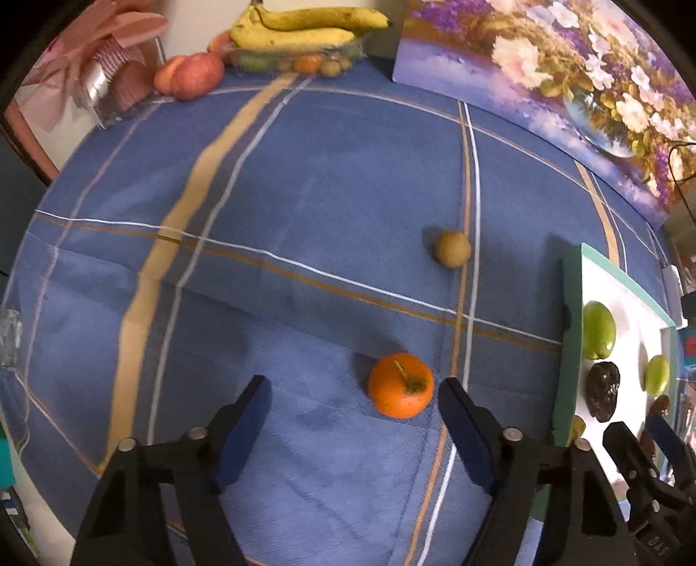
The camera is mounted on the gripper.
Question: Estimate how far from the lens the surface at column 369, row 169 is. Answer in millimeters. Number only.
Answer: 196

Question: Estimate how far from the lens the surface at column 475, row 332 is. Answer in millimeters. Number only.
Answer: 167

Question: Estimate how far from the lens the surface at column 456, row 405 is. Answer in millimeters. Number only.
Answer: 90

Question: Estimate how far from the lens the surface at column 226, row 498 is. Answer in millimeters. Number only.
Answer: 124

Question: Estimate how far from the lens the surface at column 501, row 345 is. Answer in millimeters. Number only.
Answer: 166

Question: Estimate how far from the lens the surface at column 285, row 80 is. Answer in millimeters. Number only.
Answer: 242

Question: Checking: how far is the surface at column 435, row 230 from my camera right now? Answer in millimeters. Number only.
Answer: 185

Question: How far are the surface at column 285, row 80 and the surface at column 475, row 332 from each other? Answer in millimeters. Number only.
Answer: 358

